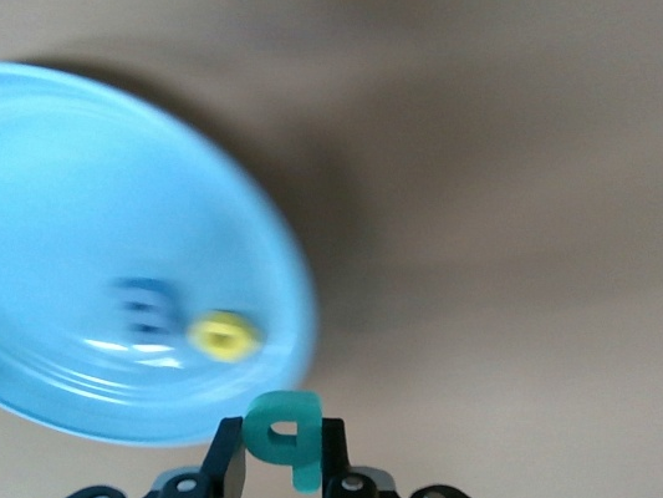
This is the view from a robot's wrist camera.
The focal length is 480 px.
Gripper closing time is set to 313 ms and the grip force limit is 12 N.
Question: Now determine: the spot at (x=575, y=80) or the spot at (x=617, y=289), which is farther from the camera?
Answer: The spot at (x=617, y=289) is further.

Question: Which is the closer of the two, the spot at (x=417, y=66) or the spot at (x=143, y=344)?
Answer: The spot at (x=417, y=66) is nearer the lens.

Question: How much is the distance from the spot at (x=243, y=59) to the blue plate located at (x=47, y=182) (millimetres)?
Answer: Close to 96 mm.

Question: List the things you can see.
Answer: Gripper, teal letter, blue plate, blue letter, yellow ring-shaped piece

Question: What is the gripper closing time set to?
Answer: The gripper closing time is set to 313 ms.

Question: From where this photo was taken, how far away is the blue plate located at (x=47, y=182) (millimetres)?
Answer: Close to 191 mm.

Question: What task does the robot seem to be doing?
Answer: Moving toy letters to or from a plate

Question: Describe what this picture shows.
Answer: A black gripper holds a teal letter shaped like a P or q near a round blue dish that has a blue piece and a yellow piece in it, all on a plain pale surface.

